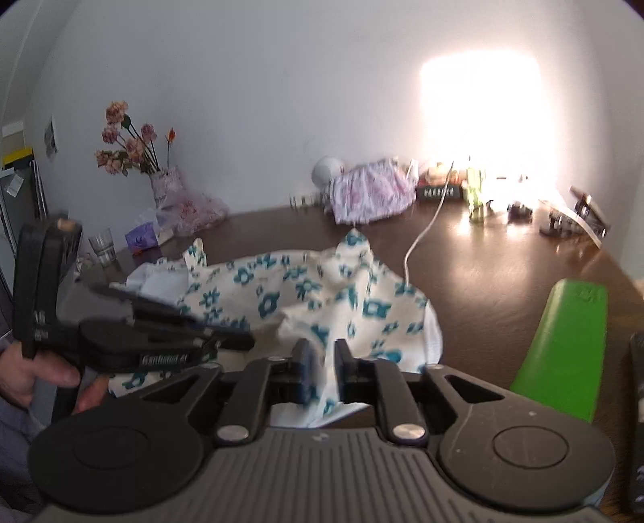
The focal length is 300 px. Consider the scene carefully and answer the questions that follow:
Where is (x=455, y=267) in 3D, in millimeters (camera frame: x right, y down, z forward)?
(164, -9, 350)

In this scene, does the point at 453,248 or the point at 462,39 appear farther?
the point at 462,39

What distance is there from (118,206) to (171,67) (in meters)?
0.762

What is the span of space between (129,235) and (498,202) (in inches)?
42.45

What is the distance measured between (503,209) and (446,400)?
57.2cm

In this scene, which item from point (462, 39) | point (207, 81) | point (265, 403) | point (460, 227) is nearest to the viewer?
point (265, 403)

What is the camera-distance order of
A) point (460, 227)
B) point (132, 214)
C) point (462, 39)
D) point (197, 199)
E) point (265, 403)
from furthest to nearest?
point (132, 214) → point (197, 199) → point (462, 39) → point (460, 227) → point (265, 403)

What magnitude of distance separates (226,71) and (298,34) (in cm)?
27.9

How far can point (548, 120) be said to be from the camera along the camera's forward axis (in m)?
0.543

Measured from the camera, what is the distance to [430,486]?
1.59 inches

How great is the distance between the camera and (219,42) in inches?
29.20

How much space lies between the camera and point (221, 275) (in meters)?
0.419

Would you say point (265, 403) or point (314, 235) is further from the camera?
point (314, 235)

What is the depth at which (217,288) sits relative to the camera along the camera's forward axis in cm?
40.1

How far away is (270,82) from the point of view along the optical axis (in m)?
0.775

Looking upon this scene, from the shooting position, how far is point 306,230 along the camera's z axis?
0.643m

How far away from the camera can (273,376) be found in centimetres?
9.3

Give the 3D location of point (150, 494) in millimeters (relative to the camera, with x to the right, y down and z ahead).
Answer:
(-30, 38, 34)

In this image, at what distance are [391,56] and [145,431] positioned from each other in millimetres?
873

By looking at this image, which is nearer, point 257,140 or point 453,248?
point 453,248

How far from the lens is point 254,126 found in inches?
33.99

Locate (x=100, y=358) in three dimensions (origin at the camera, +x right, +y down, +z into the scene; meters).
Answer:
(-0.139, 0.052, 0.143)

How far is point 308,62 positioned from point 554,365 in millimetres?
901
